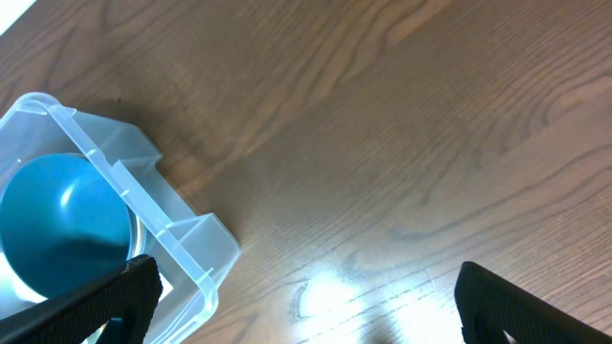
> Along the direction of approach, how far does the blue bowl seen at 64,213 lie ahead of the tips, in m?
Around 0.271 m
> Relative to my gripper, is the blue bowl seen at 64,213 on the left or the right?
Left
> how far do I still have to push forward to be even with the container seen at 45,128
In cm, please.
Around 24.2 cm
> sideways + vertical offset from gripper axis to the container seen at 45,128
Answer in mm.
Left: 276 mm, down: 23 mm
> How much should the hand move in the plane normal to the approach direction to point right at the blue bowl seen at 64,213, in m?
Left: 0.316 m, down: 0.148 m
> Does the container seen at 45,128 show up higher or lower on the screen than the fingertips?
Higher
